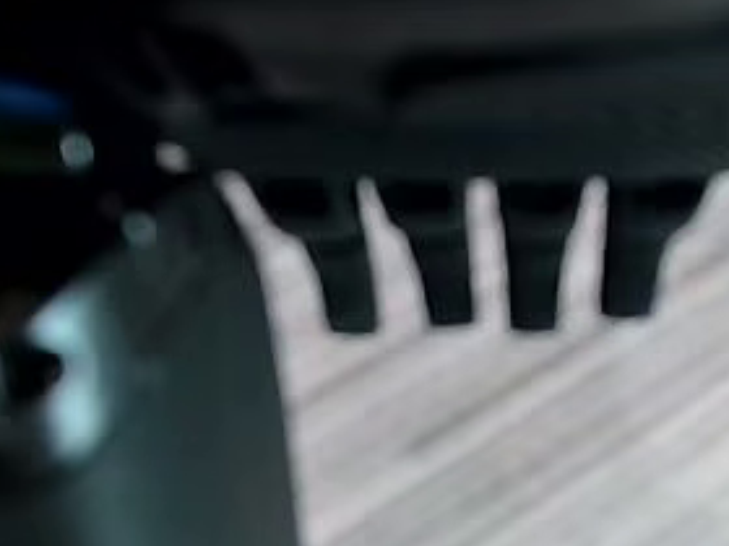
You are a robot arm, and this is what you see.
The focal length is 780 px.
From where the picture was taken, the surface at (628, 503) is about 21.5in away.
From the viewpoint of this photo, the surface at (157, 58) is 2.7in away.
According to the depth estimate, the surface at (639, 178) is 3.1in from the camera.
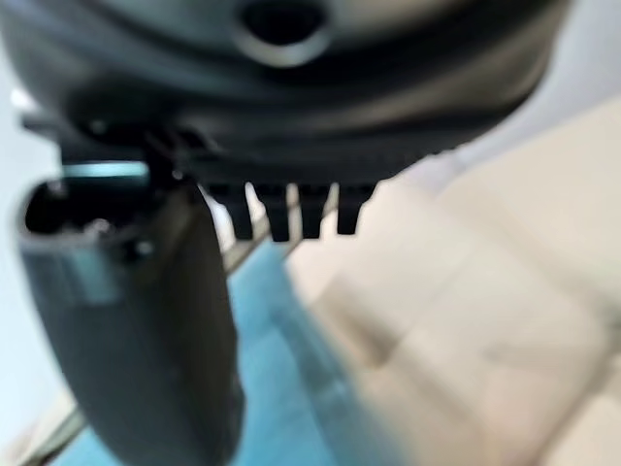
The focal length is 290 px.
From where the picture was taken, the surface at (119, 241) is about 2.4in away.
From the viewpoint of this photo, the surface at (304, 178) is 3.2in away.
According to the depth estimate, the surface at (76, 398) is 3.3in from the camera.
